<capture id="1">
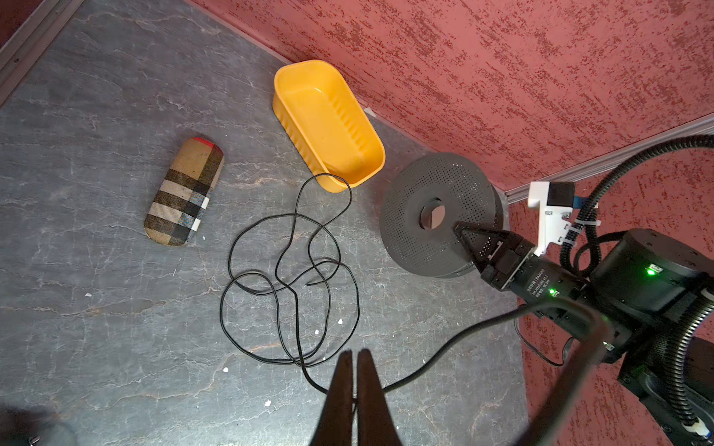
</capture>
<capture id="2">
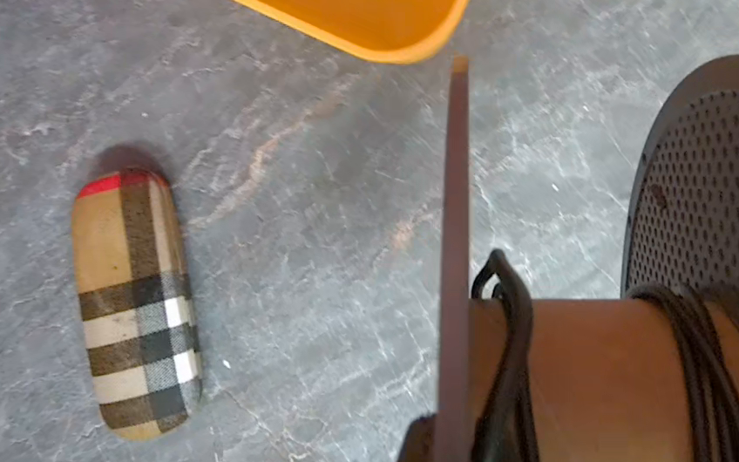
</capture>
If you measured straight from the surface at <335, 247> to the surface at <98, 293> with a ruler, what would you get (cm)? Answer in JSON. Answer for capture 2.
{"value_cm": 14.9}

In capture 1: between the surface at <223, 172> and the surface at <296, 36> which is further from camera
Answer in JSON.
{"value": "surface at <296, 36>"}

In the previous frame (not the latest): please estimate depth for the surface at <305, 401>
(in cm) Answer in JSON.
{"value_cm": 40.2}

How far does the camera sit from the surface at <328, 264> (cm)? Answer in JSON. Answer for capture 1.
{"value_cm": 48.2}

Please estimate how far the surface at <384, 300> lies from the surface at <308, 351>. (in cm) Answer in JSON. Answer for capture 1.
{"value_cm": 18.1}

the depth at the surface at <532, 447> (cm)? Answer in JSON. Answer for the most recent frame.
{"value_cm": 11.2}

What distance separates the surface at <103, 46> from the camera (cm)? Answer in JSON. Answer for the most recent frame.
{"value_cm": 45.2}

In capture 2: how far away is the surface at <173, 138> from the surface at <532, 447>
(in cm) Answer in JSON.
{"value_cm": 38.3}

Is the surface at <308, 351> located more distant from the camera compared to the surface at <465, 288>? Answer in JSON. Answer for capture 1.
{"value": false}

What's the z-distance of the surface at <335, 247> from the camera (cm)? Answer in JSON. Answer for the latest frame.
{"value_cm": 41.8}

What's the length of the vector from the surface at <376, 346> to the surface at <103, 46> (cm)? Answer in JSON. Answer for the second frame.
{"value_cm": 28.5}

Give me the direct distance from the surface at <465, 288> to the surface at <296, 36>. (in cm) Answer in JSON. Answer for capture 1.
{"value_cm": 68.5}

